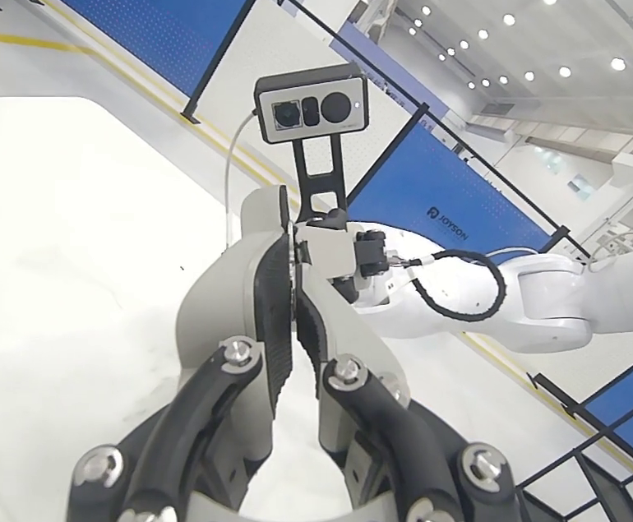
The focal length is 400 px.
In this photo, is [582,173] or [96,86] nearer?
[96,86]

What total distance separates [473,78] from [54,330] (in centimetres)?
755.5

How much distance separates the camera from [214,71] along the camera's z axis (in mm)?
2990

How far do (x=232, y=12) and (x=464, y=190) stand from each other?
223.8cm

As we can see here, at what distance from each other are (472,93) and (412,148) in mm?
4379

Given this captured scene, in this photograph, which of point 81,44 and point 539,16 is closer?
point 81,44

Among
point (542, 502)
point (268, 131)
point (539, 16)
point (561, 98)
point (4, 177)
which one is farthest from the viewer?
point (561, 98)

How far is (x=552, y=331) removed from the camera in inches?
18.63

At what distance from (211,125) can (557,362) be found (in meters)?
4.177

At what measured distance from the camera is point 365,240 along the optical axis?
21.3 centimetres

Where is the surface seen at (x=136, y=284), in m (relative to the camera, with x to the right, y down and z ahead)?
(-0.186, 0.025, 0.397)

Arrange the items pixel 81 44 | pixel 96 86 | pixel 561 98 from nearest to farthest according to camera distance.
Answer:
pixel 96 86, pixel 81 44, pixel 561 98

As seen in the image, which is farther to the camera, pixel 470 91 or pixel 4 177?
pixel 470 91

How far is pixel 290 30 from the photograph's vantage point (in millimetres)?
2857

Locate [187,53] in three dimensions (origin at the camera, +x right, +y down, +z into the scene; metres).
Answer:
(-0.971, -1.570, 2.937)

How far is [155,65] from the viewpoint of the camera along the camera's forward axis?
117.30 inches

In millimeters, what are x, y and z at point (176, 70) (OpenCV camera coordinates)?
(-1077, -1466, 2989)

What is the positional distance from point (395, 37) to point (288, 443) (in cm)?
723.1

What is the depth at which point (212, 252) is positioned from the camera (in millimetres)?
550

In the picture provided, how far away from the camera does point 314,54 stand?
115.02 inches

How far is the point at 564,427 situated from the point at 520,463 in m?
1.588

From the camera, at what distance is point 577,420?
4179 mm

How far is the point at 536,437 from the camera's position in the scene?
3.071 meters
